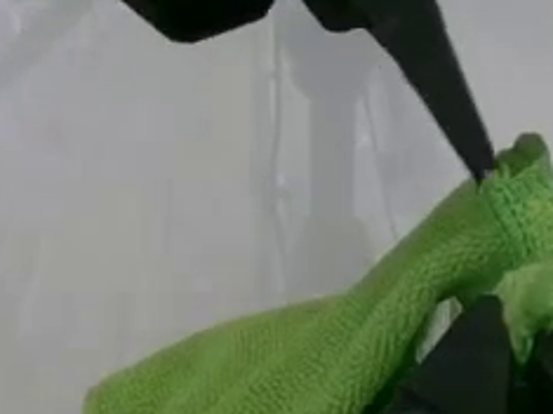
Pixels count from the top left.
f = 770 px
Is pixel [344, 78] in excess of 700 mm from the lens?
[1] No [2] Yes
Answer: 1
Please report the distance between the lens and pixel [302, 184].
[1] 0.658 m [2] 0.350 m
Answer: 2
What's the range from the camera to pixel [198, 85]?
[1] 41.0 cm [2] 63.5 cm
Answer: 1
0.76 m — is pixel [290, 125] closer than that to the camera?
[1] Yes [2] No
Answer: 1
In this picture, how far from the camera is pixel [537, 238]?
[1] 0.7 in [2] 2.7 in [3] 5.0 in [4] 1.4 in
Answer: 3
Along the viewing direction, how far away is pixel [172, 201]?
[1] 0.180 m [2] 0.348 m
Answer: 2
